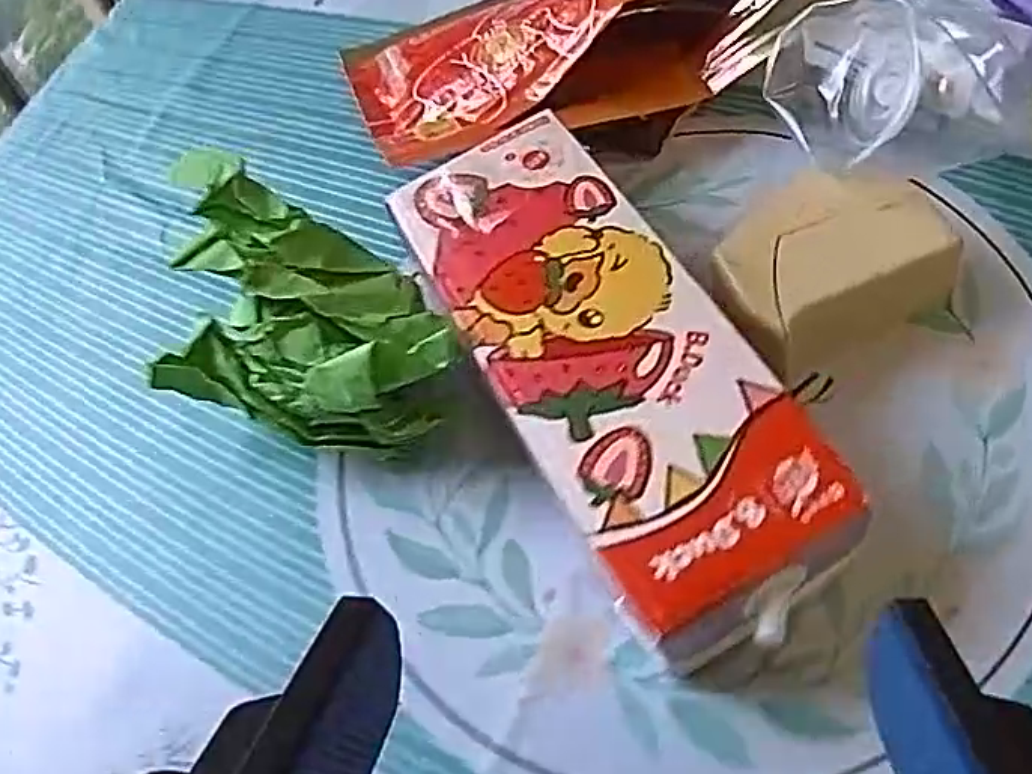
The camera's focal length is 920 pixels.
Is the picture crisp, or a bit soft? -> a bit soft and grainy
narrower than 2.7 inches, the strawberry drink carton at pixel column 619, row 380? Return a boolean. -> True
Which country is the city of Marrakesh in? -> Marrakesh is in Morocco.
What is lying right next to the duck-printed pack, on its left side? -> a crumpled green piece
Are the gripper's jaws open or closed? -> The gripper's jaws are open, with a wide gap between them.
